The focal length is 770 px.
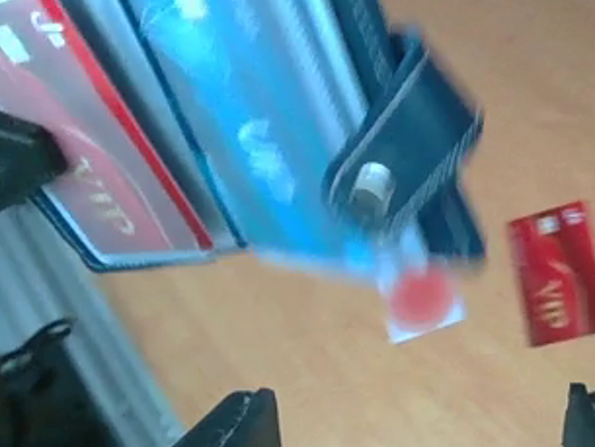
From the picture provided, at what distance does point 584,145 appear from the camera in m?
0.483

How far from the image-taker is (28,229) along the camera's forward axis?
30.79 inches

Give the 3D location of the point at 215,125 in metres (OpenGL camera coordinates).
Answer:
(-0.020, 0.025, -0.196)

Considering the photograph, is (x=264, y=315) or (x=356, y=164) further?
(x=264, y=315)

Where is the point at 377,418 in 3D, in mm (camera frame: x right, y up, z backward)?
(53, -127, -510)

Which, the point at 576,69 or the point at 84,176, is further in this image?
the point at 576,69

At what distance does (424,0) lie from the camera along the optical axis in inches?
23.54

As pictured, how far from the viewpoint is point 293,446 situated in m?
0.540

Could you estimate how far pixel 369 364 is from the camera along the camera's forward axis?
52.6 cm

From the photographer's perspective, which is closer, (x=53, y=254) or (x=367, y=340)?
(x=367, y=340)

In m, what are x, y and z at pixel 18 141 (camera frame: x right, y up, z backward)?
(-0.079, 0.024, -0.232)

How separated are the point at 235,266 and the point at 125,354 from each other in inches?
4.71

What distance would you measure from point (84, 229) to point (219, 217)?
2.34 inches

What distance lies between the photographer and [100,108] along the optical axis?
0.703 ft

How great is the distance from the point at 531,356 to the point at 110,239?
11.75 inches

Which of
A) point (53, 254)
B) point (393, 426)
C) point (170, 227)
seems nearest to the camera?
point (170, 227)

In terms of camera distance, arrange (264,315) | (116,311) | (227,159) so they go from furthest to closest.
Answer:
(116,311) → (264,315) → (227,159)

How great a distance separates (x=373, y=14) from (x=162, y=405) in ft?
1.681

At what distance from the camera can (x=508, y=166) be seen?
0.510m

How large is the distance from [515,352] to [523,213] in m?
0.090

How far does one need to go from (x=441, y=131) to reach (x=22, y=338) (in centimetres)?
64.5

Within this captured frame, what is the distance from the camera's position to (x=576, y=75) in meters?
0.501

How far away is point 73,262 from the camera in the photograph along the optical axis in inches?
28.78
